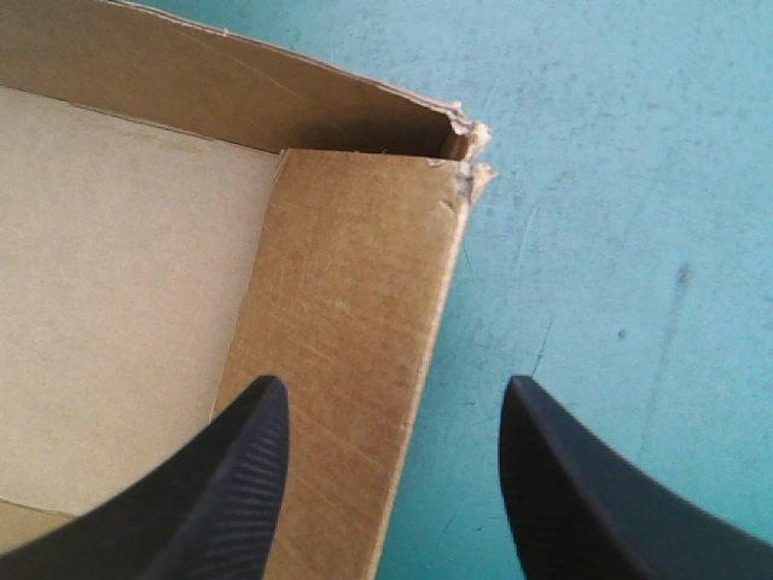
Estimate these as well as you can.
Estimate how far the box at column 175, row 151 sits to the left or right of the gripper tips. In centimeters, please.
left: 9.4 cm
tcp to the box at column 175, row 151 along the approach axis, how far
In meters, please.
about 0.160 m
